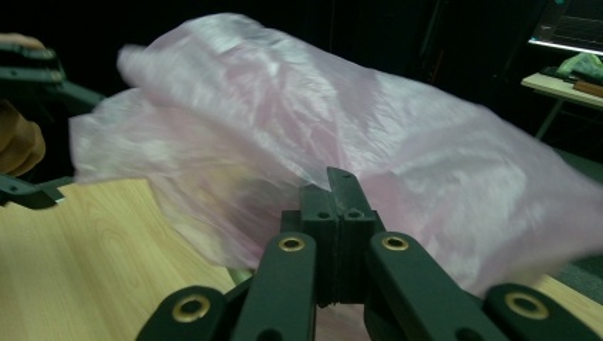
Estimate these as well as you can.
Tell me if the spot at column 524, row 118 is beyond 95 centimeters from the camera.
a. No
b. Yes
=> b. Yes
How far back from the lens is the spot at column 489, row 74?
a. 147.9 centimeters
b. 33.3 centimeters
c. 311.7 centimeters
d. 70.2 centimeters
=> a. 147.9 centimeters
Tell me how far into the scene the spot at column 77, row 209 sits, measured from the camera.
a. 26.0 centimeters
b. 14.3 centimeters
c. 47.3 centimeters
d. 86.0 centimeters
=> c. 47.3 centimeters
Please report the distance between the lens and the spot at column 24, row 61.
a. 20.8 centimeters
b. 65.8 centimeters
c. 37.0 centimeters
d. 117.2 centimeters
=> a. 20.8 centimeters
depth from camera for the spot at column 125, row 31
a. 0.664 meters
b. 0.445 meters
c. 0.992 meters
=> c. 0.992 meters
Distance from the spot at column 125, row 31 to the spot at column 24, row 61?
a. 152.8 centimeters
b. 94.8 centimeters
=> b. 94.8 centimeters
